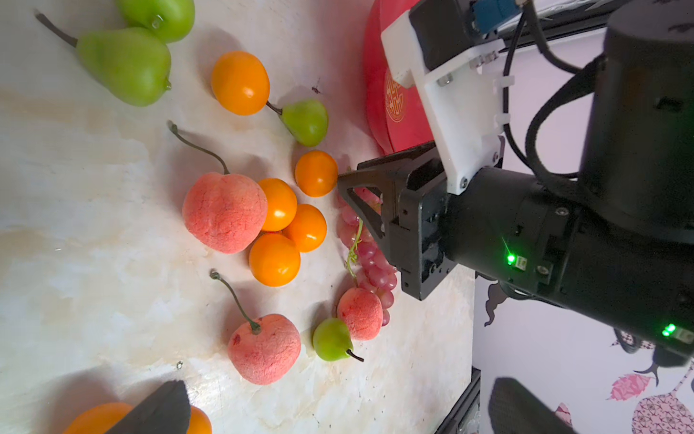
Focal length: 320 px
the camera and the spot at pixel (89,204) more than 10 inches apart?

No

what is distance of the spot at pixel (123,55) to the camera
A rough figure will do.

~13 centimetres

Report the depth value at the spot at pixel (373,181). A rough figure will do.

~21 centimetres

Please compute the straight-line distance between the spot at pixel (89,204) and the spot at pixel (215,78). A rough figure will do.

~9 centimetres

